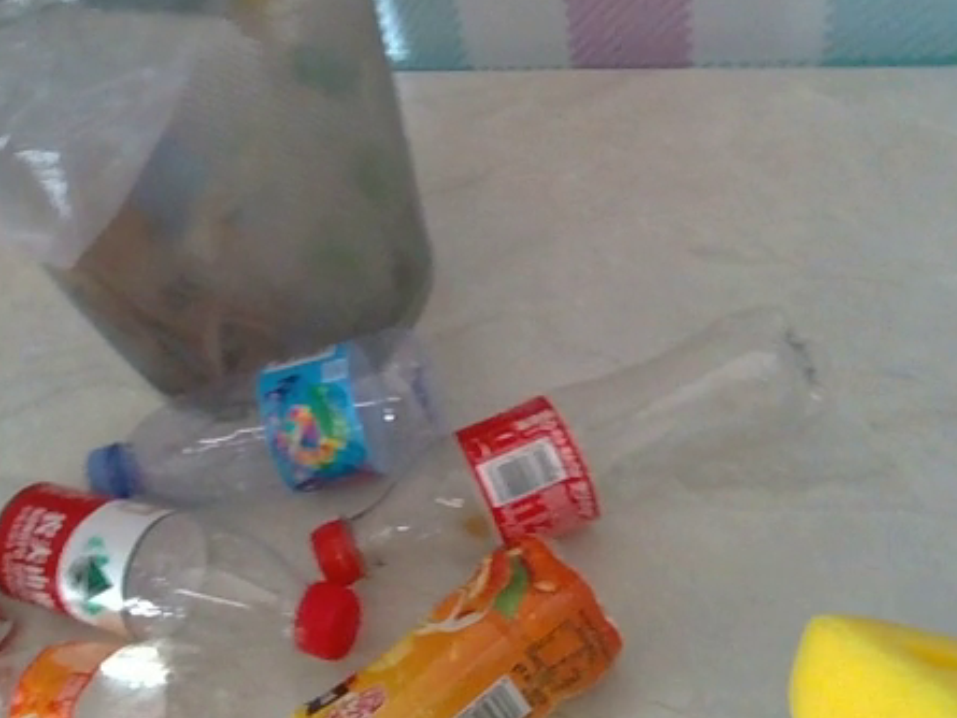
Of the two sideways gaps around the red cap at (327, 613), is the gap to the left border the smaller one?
Yes

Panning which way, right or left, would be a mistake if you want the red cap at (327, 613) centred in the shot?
Right

